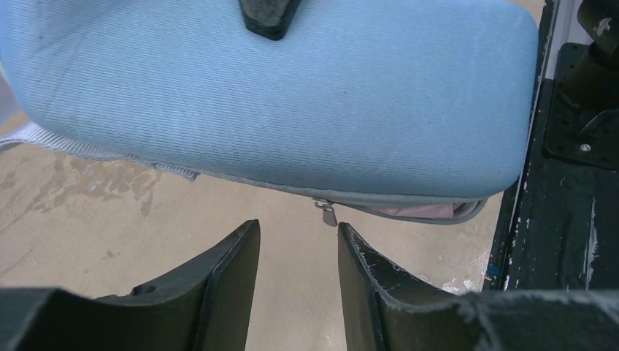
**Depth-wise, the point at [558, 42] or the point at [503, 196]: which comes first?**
point at [503, 196]

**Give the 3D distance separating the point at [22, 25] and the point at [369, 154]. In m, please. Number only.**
0.109

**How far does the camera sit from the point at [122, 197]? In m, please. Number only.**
0.391

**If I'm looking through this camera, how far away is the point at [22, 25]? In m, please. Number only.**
0.090

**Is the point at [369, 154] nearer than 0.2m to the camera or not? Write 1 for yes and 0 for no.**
1

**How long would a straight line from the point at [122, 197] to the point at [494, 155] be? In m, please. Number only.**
0.414

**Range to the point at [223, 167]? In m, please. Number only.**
0.105

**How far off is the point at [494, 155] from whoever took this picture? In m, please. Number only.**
0.107

